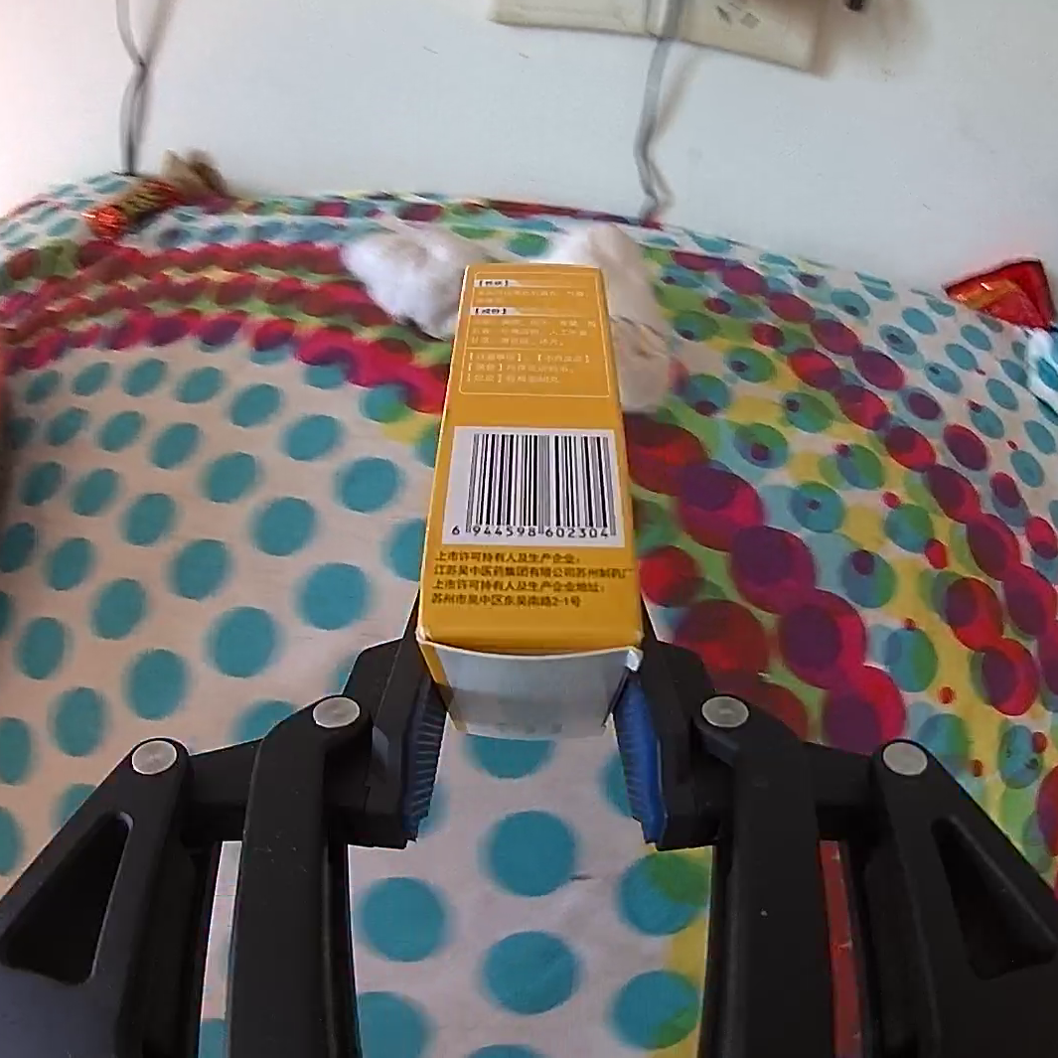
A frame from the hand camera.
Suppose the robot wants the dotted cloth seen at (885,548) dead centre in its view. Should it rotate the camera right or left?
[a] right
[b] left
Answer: [a] right
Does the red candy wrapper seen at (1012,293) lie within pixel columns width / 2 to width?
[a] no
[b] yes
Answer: [b] yes
